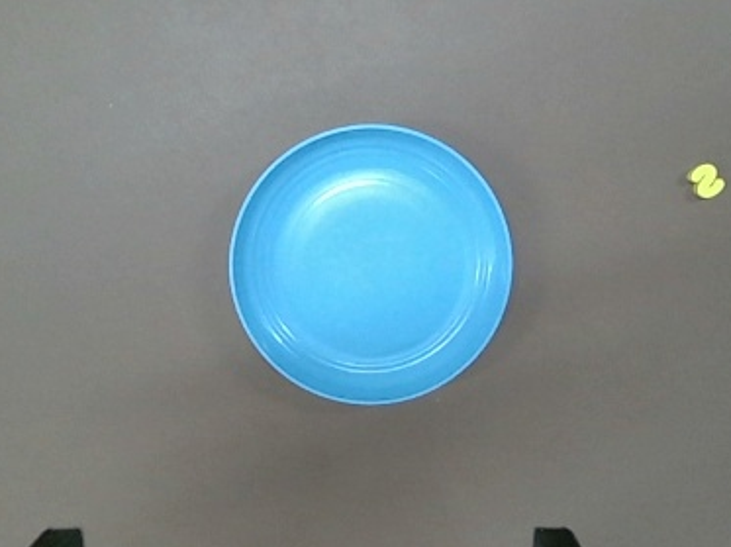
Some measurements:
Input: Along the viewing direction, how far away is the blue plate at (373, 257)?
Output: 21.6 in
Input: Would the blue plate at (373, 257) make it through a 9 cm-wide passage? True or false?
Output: False
